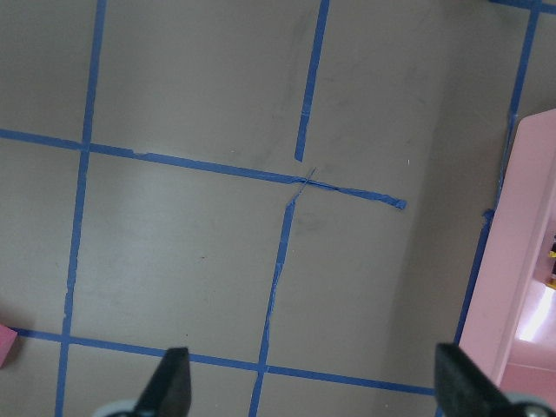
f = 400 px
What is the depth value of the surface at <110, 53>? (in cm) 44.7 cm
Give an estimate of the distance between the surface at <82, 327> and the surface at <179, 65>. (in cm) 33.3 cm
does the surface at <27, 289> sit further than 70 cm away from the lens no
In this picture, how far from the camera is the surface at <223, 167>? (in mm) 467 mm
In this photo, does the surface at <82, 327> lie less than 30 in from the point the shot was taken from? yes
